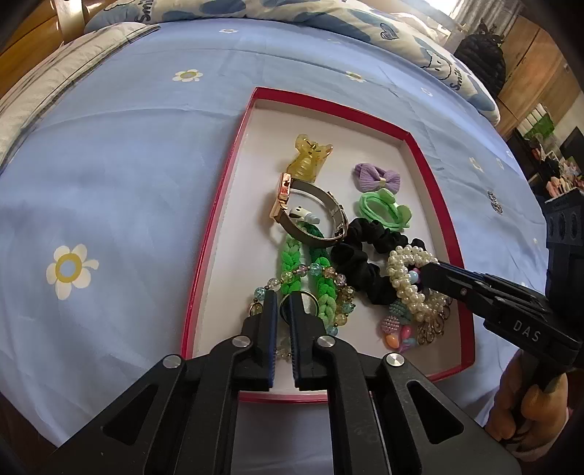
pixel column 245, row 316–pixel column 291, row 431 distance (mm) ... 80
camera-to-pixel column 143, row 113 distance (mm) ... 199
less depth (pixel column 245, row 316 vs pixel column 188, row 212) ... pixel column 245, row 316
